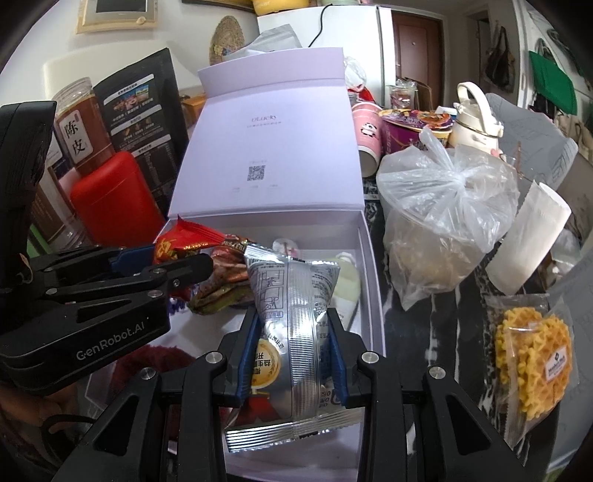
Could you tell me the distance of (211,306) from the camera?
18.9 cm

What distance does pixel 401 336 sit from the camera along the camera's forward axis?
0.582 feet

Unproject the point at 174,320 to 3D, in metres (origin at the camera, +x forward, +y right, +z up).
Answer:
(0.212, -0.124, -0.071)

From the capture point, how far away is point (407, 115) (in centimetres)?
31.0

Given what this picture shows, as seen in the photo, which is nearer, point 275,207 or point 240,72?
point 275,207

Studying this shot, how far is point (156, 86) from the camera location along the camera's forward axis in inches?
8.35

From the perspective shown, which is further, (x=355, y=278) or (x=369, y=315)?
(x=355, y=278)

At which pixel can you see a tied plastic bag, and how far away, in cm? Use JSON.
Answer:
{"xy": [445, 208], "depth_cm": 14.8}

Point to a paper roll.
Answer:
[526,237]

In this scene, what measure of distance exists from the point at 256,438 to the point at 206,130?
0.337 m

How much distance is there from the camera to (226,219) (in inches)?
9.36

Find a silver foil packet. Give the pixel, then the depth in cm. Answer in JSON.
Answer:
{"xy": [293, 308], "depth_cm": 10.3}

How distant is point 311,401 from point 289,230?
179mm

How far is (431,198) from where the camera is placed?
0.156 meters

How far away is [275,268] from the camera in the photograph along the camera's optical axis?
0.418ft

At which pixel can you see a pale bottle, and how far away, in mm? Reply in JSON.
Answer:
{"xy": [347, 282], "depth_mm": 191}

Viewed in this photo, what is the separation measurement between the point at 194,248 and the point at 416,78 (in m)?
3.893

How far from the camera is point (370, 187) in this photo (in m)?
0.340

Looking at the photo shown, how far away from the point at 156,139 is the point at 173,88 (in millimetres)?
79

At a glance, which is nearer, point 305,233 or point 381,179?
point 381,179

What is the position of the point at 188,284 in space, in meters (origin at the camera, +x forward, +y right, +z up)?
(0.128, -0.062, -0.019)
